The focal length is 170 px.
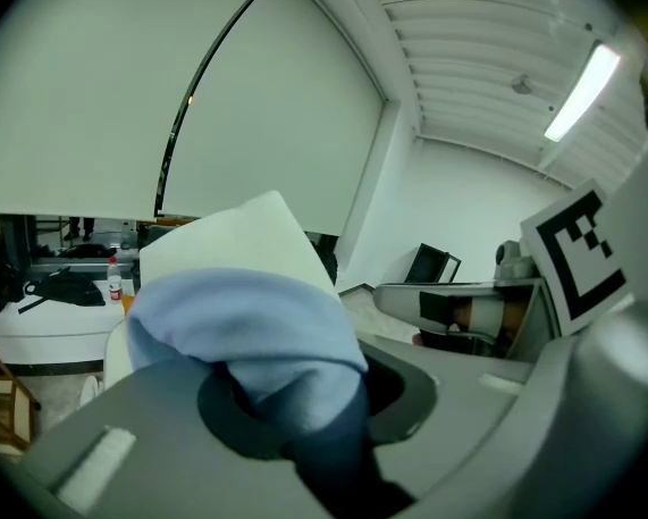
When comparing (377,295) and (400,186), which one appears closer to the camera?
(377,295)

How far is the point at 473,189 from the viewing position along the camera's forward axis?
196.2 centimetres

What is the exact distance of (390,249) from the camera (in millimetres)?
2668

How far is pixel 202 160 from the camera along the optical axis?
2.127 feet

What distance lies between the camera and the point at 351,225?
195.1 centimetres

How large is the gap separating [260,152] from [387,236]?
2311mm

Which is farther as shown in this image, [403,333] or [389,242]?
[389,242]

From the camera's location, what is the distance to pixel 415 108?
1658 millimetres

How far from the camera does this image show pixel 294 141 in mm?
1001

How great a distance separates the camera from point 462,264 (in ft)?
7.069

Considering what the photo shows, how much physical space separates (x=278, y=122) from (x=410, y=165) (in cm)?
237.5

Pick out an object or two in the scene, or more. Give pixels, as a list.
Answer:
- cloth (242, 324)

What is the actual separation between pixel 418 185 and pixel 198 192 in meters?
2.813

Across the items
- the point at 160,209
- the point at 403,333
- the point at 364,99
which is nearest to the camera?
the point at 160,209

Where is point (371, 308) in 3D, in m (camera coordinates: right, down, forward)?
(0.659, 0.678, 2.293)

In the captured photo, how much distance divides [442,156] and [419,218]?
109.3 centimetres

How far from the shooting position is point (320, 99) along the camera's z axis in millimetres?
974

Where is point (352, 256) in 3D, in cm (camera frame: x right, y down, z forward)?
(33.3, -3.9, 199.2)
